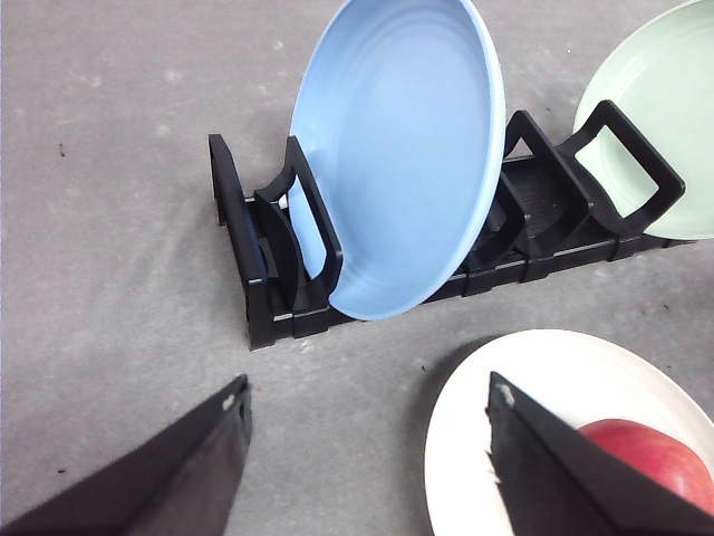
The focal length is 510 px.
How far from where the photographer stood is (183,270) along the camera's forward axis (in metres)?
0.362

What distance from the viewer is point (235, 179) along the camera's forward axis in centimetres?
32.0

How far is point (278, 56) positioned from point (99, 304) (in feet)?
1.051

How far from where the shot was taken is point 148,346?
32.6 centimetres

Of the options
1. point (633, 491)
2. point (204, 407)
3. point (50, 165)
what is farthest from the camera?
point (50, 165)

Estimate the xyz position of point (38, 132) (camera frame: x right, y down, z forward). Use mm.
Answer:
(-271, -110, 414)

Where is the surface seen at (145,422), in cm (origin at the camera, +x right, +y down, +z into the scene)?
(-13.2, 9.1, 29.8)

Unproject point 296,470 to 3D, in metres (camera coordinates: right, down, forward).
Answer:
(-0.044, 0.119, 0.298)

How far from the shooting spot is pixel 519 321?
15.22 inches

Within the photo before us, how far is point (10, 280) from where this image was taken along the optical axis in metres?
0.336

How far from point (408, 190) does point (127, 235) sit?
0.211 metres

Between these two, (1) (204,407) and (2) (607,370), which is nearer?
(1) (204,407)

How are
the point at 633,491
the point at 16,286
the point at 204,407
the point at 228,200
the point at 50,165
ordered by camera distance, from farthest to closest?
1. the point at 50,165
2. the point at 16,286
3. the point at 228,200
4. the point at 204,407
5. the point at 633,491

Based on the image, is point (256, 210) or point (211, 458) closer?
point (211, 458)

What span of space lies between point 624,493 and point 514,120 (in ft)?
1.257

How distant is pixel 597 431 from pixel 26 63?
1.804 feet

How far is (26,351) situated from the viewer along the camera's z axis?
1.020 ft

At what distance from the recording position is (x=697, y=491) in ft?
0.806

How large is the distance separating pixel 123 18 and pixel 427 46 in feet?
1.267

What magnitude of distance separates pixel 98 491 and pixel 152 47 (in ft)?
1.719

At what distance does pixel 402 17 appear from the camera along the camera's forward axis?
1.014 feet

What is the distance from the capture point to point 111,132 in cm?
42.7

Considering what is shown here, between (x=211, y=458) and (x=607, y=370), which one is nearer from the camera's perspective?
(x=211, y=458)
